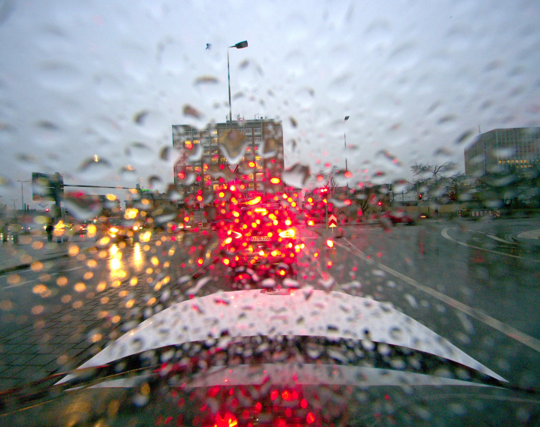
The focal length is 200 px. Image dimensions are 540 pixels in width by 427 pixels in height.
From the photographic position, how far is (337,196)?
1539 cm

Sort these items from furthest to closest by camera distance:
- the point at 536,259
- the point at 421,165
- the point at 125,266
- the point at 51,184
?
the point at 421,165, the point at 51,184, the point at 125,266, the point at 536,259

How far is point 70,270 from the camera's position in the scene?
6.48 metres

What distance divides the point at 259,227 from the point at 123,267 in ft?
53.2

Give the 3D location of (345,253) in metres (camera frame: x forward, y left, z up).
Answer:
(12.01, -4.29, -2.42)

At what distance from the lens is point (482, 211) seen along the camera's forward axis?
72.2 feet

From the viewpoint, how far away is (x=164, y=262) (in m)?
6.69

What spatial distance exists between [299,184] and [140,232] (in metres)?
13.6

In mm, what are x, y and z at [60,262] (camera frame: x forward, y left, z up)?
(7840, 8272, -1933)

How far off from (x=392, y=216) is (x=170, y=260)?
20.7 metres

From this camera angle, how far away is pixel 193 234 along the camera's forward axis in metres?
28.5

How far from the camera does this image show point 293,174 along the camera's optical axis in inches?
624

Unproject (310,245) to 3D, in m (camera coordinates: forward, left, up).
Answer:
(12.50, -2.25, -2.02)

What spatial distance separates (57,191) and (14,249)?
20.5 feet

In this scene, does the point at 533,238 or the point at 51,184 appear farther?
the point at 51,184

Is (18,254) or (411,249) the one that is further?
(18,254)

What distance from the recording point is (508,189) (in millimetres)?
44586

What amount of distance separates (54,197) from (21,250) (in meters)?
7.09

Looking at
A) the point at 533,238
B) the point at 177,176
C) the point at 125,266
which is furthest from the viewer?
the point at 177,176

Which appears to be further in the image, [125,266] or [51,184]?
[51,184]

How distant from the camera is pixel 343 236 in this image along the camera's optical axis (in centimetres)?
1226

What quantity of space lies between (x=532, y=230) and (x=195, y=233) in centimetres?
3071

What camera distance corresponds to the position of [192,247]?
28198 millimetres
